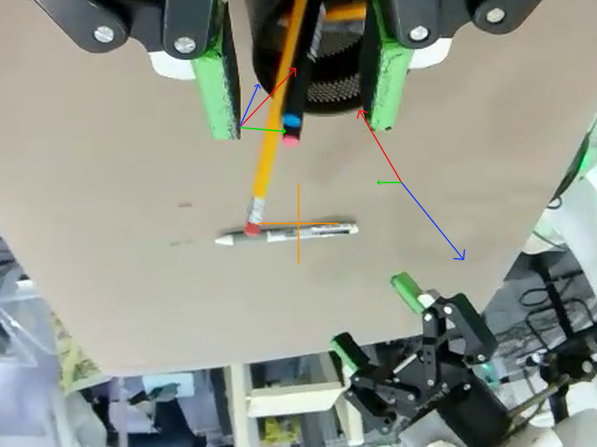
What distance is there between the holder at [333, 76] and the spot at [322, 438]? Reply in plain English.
Straight-line distance, the holder at [333, 76] to the spot at [322, 438]: 1991 millimetres.
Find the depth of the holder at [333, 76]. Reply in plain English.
From the lens, the holder at [333, 76] is about 264 millimetres away.
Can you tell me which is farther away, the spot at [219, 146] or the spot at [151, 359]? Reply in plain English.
As for the spot at [219, 146] and the spot at [151, 359], the farther away is the spot at [151, 359].
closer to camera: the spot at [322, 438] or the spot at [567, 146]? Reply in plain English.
Measured from the camera, the closer of the spot at [322, 438] and the spot at [567, 146] is the spot at [567, 146].
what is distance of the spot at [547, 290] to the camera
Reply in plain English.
The spot at [547, 290] is at a depth of 2249 millimetres.
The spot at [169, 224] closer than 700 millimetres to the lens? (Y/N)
Y
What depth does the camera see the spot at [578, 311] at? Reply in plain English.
In camera coordinates, the spot at [578, 311] has a depth of 2797 millimetres.
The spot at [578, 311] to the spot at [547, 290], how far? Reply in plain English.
The vector from the spot at [578, 311] to the spot at [547, 290] has a length of 816 millimetres.
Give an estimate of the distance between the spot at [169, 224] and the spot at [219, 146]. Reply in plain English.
The distance from the spot at [169, 224] to the spot at [219, 146] is 104 millimetres.
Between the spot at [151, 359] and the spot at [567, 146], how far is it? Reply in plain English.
As the crow flies, the spot at [567, 146] to the spot at [151, 359] is 591 millimetres.
